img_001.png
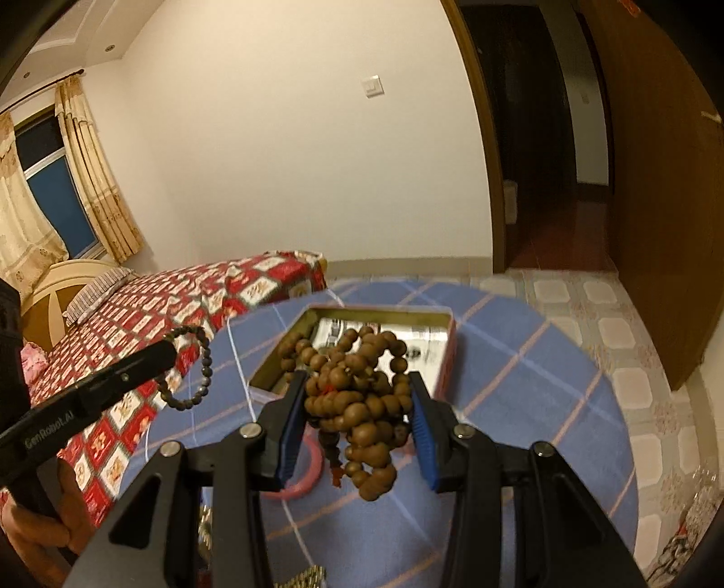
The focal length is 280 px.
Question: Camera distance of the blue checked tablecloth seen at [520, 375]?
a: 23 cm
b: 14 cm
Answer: a

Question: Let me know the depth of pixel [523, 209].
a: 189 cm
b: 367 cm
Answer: a

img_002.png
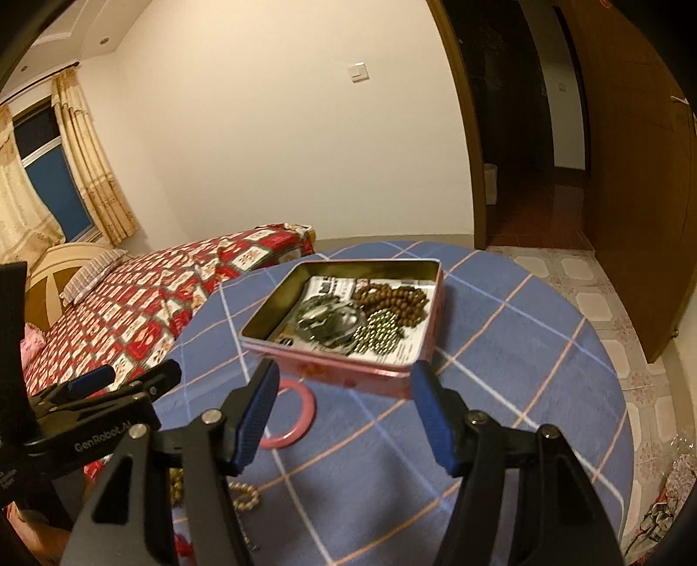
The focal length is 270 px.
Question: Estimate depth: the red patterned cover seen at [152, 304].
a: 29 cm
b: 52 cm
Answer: b

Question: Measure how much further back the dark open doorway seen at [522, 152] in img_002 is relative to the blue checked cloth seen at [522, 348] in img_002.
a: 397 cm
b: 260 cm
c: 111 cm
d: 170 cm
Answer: d

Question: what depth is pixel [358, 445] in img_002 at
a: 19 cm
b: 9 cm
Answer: a

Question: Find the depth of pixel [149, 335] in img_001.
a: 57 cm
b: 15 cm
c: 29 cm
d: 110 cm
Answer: a

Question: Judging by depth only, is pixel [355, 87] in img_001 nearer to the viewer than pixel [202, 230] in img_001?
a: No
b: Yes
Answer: b

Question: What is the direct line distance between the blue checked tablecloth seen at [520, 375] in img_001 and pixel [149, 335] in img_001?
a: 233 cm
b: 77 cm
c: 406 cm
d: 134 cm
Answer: b

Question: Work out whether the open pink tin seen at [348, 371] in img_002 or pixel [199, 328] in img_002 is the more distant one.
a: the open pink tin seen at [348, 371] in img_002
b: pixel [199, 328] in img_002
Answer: b

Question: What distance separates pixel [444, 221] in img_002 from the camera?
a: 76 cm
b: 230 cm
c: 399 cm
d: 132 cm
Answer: d

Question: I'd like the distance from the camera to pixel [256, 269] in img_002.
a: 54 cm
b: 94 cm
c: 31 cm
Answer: a

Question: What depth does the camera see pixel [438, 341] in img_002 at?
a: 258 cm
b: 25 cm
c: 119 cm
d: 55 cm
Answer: b

